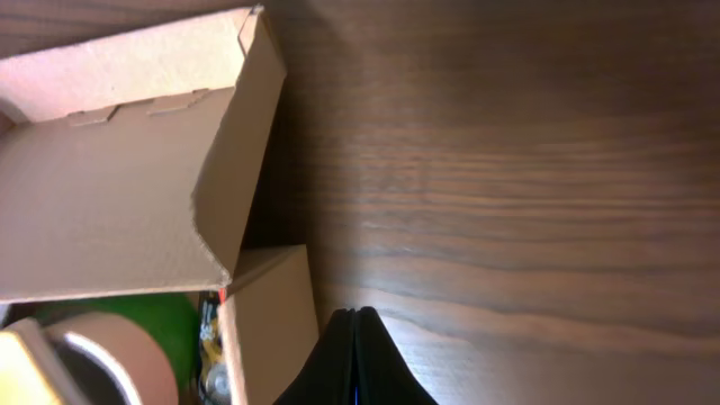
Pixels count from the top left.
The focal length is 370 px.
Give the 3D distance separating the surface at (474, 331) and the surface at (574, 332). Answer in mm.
56 mm or so.
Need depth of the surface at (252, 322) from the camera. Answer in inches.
Estimated at 5.7 in.
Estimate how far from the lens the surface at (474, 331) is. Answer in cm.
Roughly 21.7 cm from the viewpoint.
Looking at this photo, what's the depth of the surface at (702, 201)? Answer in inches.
Somewhere near 7.6 in.
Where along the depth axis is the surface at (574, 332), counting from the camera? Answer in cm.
Roughly 20.8 cm.
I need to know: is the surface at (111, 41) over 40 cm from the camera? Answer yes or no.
No
